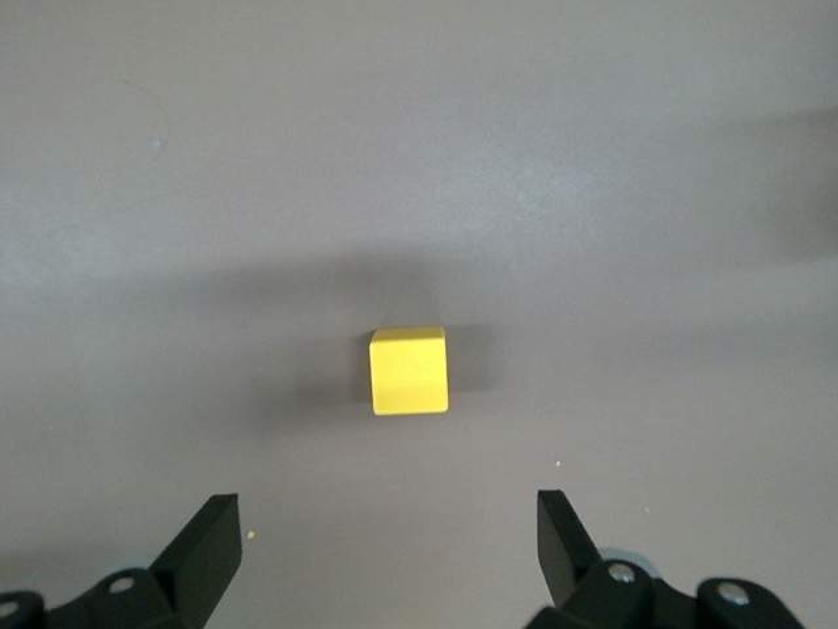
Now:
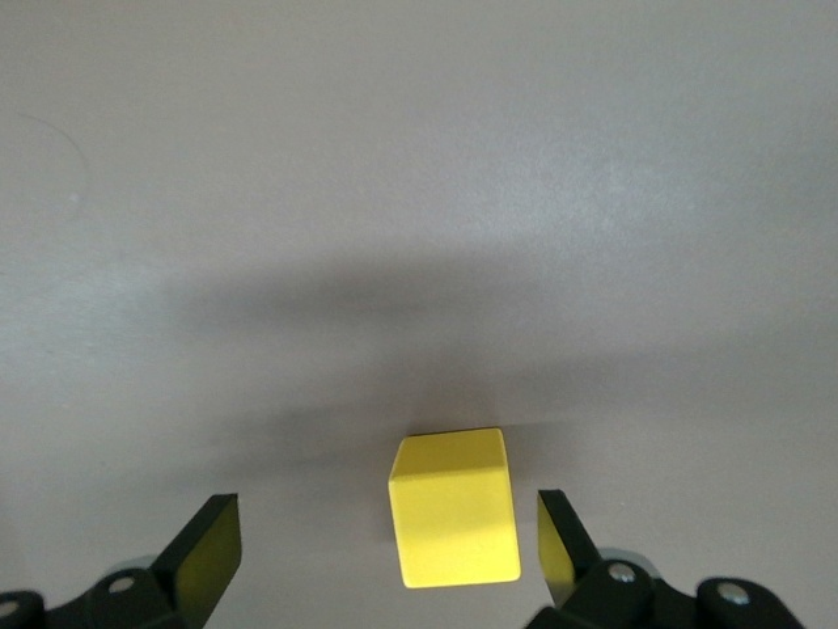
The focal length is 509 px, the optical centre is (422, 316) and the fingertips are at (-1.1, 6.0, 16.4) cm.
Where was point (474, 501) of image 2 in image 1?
[422, 359]
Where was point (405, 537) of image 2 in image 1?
[377, 380]
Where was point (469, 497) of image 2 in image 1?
[419, 356]
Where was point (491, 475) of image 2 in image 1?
[434, 341]
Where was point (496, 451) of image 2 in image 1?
[438, 332]
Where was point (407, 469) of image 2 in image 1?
[381, 338]
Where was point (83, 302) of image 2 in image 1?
[155, 218]
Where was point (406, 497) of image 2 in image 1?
[379, 353]
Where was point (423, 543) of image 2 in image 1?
[389, 385]
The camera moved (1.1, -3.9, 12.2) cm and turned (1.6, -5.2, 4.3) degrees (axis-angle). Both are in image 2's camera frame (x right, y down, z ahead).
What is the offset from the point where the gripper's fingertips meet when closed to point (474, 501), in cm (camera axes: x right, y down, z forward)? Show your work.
In image 1: (422, 359)
Lens distortion: small
Without the rotation = (422, 359) rotated by (-1.6, 5.2, -4.3) degrees = (472, 372)
Parallax in y = 372 - 501 = -129 px
Pixels from centre = 372 - 316 = 56 px
Depth = (focal length × move down - pixels from centre × move ahead) / parallax = (509 × (-3.9) - 56 × 12.2) / (-129) = (-1985.1 - 683.2) / (-129) = -2668.3 / (-129) = 20.7 cm
Right of the camera = (x - centre x) × depth / focal length = (474 - 422) × 20.7 / 509 = 2.1 cm
Down from the camera = (y - centre y) × depth / focal length = (501 - 316) × 20.7 / 509 = 7.5 cm
Offset = (right, down, depth) - fingertips = (2.1, 7.5, 20.7) - (-1.1, 6.0, 16.4) = (3.2, 1.5, 4.3) cm
Between the fingers? no
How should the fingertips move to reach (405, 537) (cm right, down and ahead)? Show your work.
In image 1: (377, 380)
Lens distortion: small
Without the rotation = (377, 380) rotated by (-1.6, 5.2, -4.3) degrees = (429, 396)
Parallax in y = 396 - 537 = -141 px
Pixels from centre = 396 - 316 = 80 px
Depth = (focal length × move down - pixels from centre × move ahead) / parallax = (509 × (-3.9) - 80 × 12.2) / (-141) = (-1985.1 - 976) / (-141) = -2961.1 / (-141) = 21.0 cm
Right of the camera = (x - centre x) × depth / focal length = (405 - 422) × 21.0 / 509 = -0.7 cm
Down from the camera = (y - centre y) × depth / focal length = (537 - 316) × 21.0 / 509 = 9.1 cm
Offset = (right, down, depth) - fingertips = (-0.7, 9.1, 21.0) - (-1.1, 6.0, 16.4) = (0.4, 3.1, 4.6) cm
Between the fingers? no
